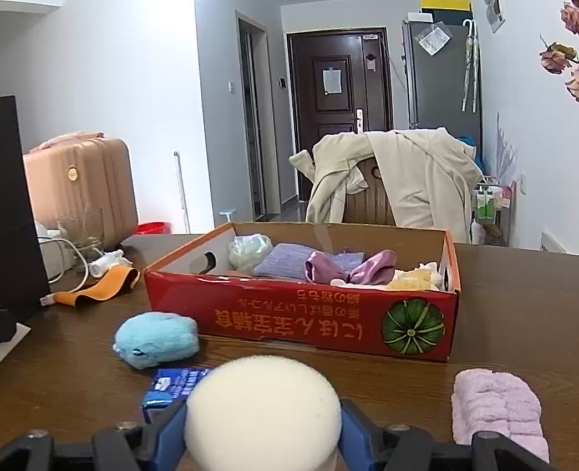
How much distance separates the camera from point column 539, row 55 (m)? Tell me briefly.
Answer:
1.30 m, roughly.
Point column 425, row 201: more than 2.8 m from the lens or not?
Answer:
no
At what distance from the camera does point column 304, row 123 appear (m)? Answer in a sentence.
Answer:
Point column 304, row 123 sits about 4.86 m away.
